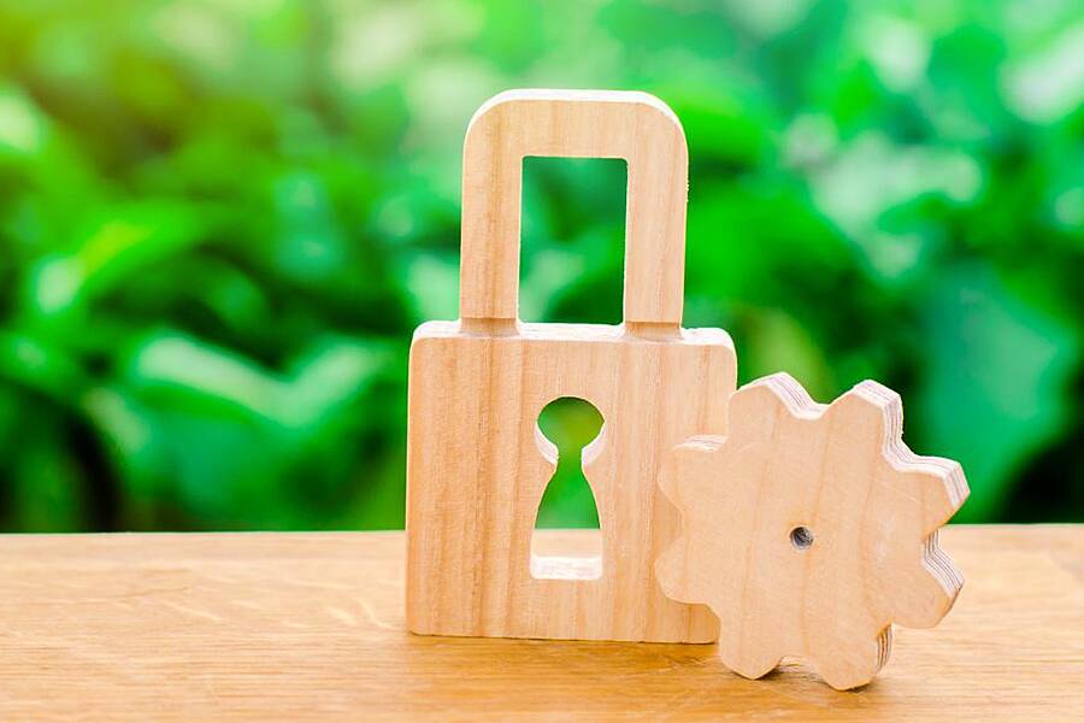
Would the point at (423,575) be more than 30 cm from the camera in this shot?
=> yes
What is the distance between the camera and the padlock shackle? Measure in centimeters.
=> 42.0
please estimate depth for the point at (1030,618)
Measure in centimeters.
=> 44.2
What's the camera depth reading for the point at (445,565)? Measure in centimeters.
=> 43.5
What's the depth of the point at (489,181) in this frame? Measure in centimeters.
=> 42.3
